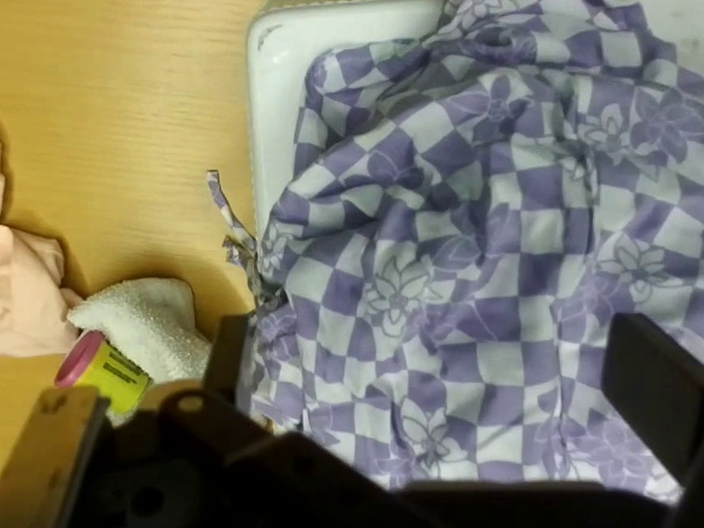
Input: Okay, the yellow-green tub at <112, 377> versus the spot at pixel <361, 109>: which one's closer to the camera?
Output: spot at pixel <361, 109>
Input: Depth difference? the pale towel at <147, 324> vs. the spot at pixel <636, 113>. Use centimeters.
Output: 22.0
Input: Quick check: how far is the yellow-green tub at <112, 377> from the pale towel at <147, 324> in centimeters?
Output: 5.7
